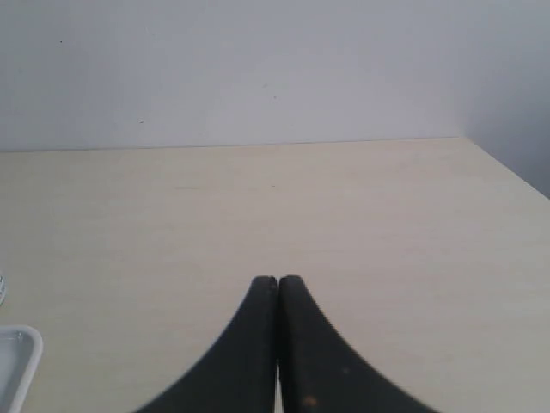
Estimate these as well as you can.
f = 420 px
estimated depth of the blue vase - no blue vase in this image
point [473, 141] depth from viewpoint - 71.7 centimeters
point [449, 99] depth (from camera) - 67.2 centimeters
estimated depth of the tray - 31.9 centimeters
